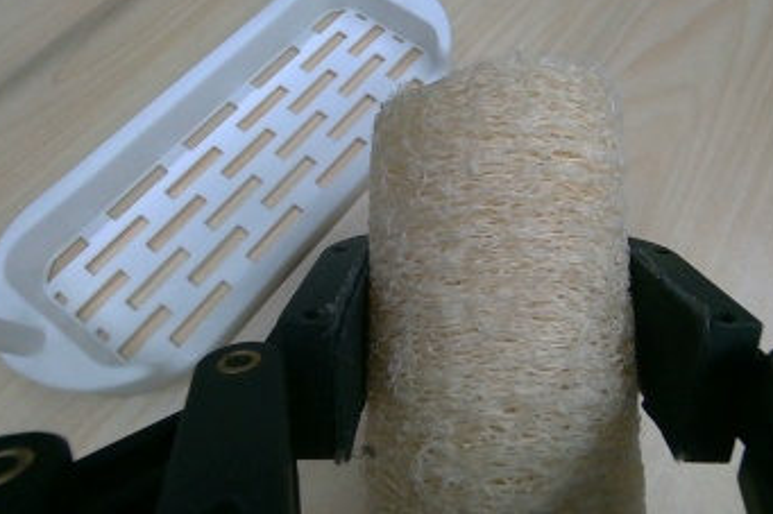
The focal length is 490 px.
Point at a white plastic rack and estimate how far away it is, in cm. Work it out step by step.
Position in the image: (196, 218)
Edges: (15, 368), (443, 8)
Size in the image = √((443 − 15)² + (368 − 8)²) = 559 px
Actual size ≈ 16.3 cm
Depth = focal length × actual size / size in the image = 490 × 16.3 / 559 = 14.3 cm
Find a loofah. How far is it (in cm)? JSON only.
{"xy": [497, 300], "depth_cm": 6.4}
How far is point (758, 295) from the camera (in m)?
0.16
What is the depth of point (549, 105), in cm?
7.0
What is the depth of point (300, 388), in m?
0.07
